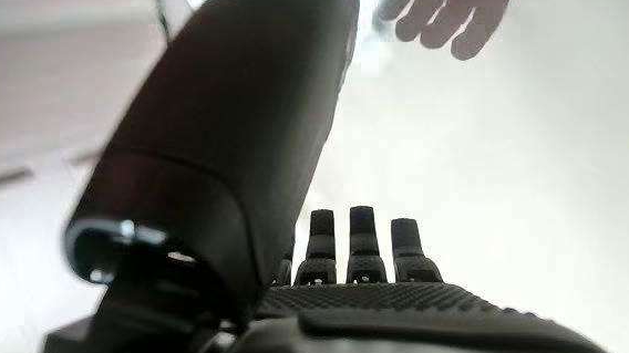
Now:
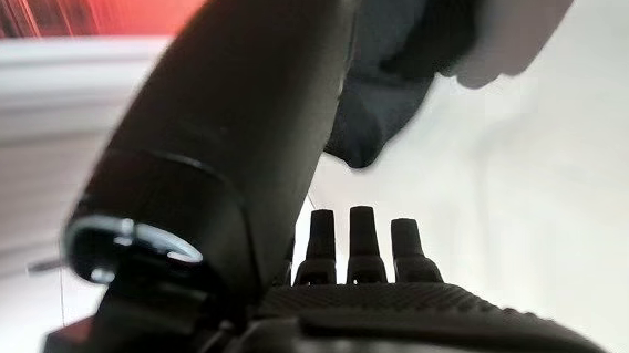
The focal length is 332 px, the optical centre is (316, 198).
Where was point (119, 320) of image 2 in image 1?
on the gripper
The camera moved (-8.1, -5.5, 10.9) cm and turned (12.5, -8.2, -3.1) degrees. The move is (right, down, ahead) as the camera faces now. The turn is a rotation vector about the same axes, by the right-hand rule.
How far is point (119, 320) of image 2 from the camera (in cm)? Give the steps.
Same point in image 1: it moves with the camera, so can't triangulate
Depth: about 5.7 cm
